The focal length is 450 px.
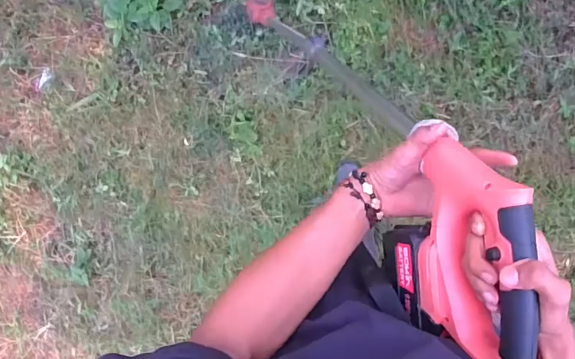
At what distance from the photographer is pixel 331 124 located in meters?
1.284

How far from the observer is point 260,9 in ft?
3.795

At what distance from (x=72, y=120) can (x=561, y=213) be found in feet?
5.174

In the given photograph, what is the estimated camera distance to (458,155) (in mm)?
378

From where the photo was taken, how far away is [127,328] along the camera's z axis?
134.0cm

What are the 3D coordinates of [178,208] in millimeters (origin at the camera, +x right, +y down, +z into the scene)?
(-337, 84, 1354)

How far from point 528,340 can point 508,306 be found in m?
0.034

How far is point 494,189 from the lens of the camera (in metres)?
0.338

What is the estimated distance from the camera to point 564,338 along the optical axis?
1.050 ft

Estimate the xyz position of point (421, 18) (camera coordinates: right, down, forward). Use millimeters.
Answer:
(377, -483, 1239)

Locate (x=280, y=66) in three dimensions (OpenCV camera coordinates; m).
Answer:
(-0.029, -0.321, 1.277)

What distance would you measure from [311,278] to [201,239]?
0.981 metres

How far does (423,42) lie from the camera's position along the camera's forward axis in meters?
1.259

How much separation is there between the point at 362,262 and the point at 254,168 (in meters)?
0.812

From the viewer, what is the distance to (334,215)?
44.6 centimetres

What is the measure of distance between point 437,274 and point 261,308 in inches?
6.39

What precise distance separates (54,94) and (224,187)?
70.6cm

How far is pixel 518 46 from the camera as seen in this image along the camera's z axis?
3.908ft
